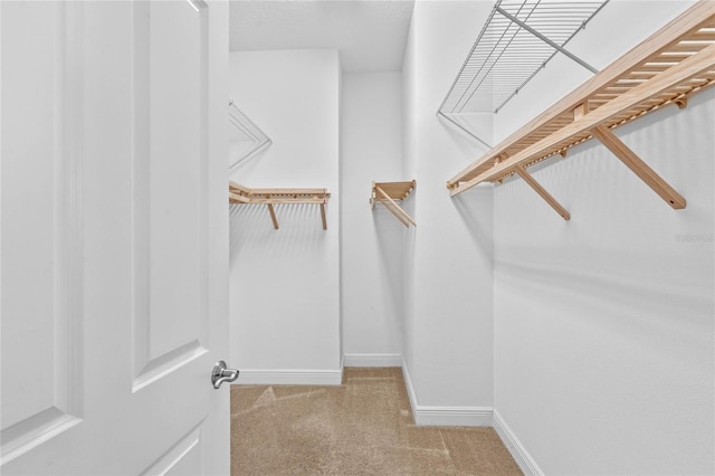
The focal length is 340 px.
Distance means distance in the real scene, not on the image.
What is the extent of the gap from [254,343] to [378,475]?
147cm

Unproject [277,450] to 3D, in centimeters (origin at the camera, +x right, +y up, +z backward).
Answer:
(-43, -114, -184)

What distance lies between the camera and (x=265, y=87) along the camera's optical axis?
2781 mm

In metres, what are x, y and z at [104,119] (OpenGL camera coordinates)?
(-0.39, 0.19, -0.54)

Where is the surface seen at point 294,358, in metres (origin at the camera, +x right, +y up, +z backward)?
(-0.50, -0.96, -2.73)

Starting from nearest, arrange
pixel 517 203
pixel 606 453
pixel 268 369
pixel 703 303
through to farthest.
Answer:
pixel 703 303
pixel 606 453
pixel 517 203
pixel 268 369

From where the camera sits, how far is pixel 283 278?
2770 mm

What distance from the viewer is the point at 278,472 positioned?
5.51 ft

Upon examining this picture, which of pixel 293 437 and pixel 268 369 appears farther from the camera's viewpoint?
pixel 268 369

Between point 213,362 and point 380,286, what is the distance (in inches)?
91.2

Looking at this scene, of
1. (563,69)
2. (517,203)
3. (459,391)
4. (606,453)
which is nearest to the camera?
(606,453)

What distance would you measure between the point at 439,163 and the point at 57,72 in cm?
187

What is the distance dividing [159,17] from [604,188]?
126cm

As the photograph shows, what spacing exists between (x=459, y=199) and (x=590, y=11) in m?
1.07

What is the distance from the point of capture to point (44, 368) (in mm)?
449

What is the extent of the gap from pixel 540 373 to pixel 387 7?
2.37 m

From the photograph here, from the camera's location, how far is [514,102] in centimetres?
178

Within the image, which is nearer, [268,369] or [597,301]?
[597,301]

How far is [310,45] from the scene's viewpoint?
2.71 m

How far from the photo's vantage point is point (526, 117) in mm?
1634

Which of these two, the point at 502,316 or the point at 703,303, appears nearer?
the point at 703,303

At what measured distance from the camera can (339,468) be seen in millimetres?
1695

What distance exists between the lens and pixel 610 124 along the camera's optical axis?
3.38 feet
